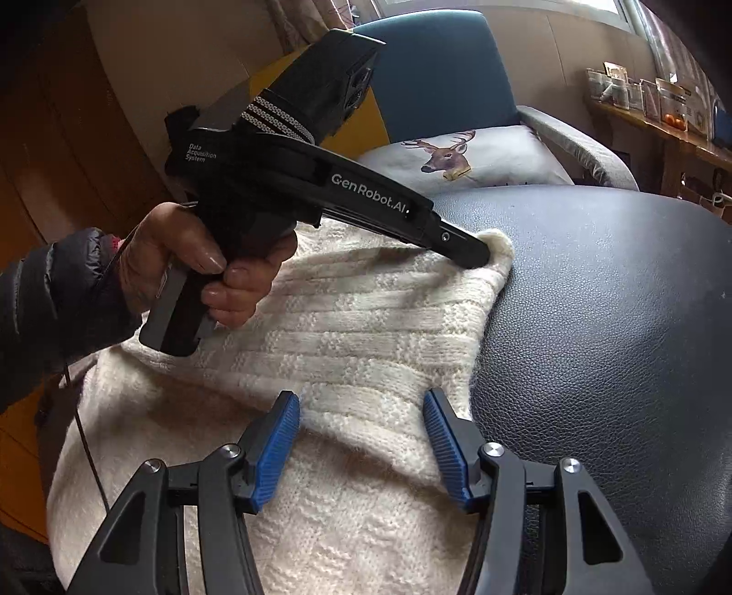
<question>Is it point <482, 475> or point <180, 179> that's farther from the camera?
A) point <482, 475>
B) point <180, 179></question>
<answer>B</answer>
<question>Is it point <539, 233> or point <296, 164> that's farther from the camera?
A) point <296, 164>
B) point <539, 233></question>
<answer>B</answer>
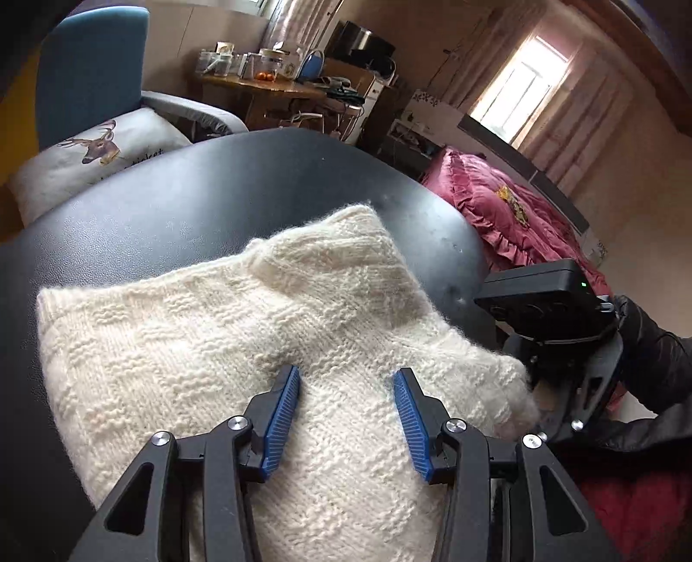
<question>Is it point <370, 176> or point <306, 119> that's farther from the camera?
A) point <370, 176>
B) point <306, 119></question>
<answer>B</answer>
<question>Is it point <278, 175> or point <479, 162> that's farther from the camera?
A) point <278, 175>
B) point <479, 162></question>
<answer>B</answer>
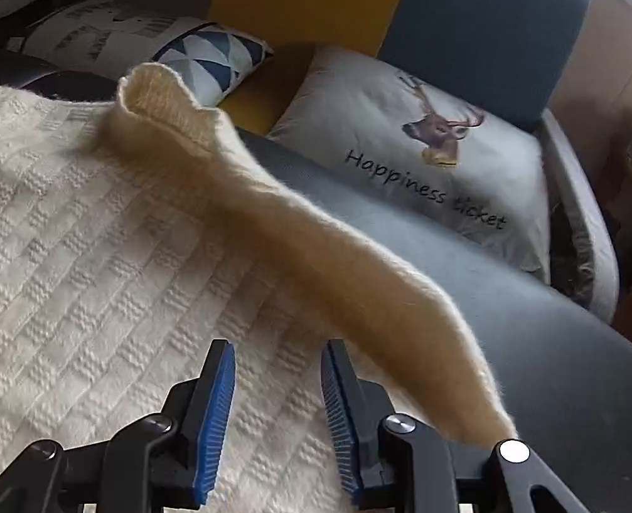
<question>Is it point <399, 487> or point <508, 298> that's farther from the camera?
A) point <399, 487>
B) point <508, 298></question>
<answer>B</answer>
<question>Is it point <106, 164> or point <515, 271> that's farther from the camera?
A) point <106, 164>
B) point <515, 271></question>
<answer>B</answer>
